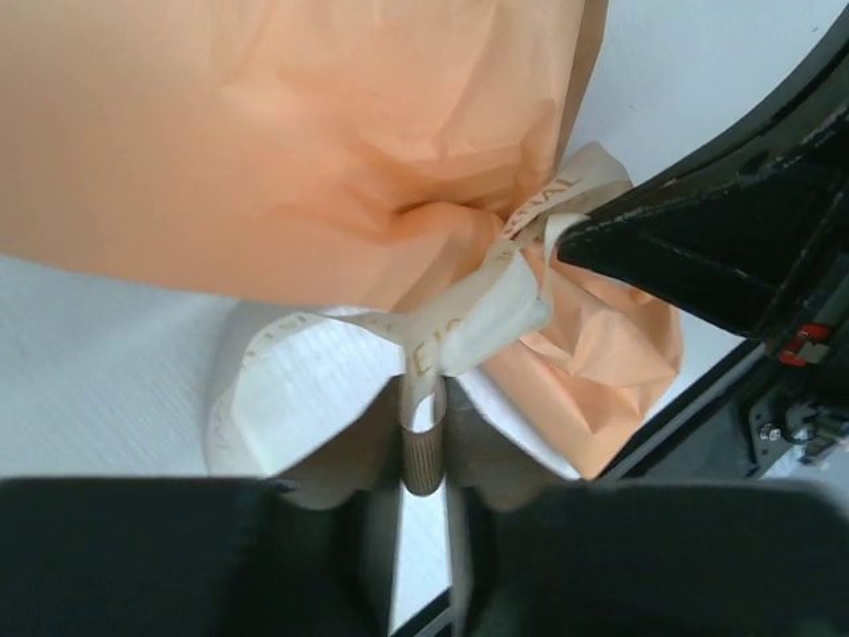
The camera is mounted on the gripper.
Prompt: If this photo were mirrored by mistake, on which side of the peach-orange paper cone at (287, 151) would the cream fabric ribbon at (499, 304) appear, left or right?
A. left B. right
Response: A

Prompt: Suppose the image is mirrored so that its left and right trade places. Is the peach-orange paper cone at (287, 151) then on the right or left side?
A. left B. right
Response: B

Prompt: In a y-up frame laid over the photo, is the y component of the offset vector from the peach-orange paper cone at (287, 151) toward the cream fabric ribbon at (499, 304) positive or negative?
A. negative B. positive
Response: A

